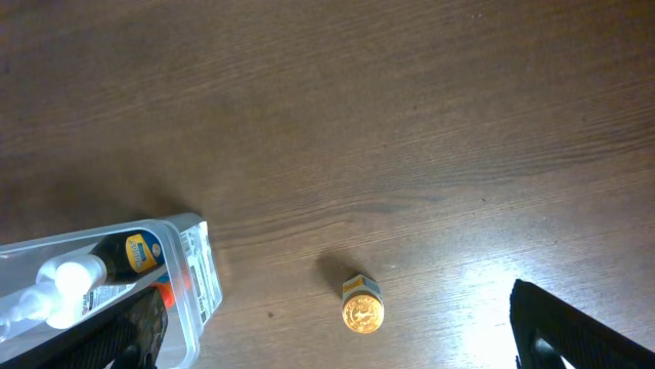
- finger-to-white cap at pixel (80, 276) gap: 25.2 centimeters.
